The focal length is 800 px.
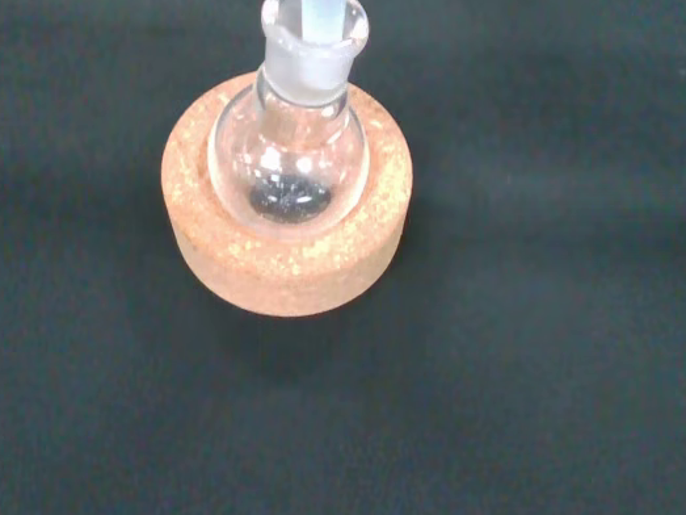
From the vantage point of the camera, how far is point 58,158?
28.2cm

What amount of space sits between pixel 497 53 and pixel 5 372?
212mm

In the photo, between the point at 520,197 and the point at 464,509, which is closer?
the point at 464,509

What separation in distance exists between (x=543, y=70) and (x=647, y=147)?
0.049 metres

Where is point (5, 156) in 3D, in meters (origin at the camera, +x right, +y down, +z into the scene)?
(-0.117, -0.035, 0.281)

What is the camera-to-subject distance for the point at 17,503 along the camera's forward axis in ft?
0.756

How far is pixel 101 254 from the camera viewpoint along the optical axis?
267 millimetres

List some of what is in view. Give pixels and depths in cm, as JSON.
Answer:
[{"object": "little round-bottom flask", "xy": [291, 158], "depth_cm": 23.6}]

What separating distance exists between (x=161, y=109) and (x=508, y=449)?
0.169 metres

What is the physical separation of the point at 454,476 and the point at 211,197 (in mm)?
111

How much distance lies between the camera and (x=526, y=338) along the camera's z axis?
26.2 centimetres

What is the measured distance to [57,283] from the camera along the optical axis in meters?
0.261

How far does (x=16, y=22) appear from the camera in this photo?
1.008ft

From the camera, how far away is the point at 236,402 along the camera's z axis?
247 millimetres

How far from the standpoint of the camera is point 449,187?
0.940ft

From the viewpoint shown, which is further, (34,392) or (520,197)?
(520,197)

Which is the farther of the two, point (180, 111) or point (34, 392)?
point (180, 111)

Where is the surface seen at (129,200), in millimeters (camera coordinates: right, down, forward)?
(-73, -20, 276)
